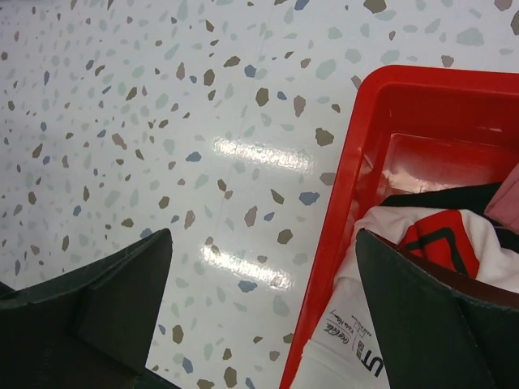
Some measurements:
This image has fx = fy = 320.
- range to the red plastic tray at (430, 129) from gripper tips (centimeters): 16.8
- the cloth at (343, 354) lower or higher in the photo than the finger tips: lower
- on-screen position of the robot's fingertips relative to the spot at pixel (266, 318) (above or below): above
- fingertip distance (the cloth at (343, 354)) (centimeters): 8.9
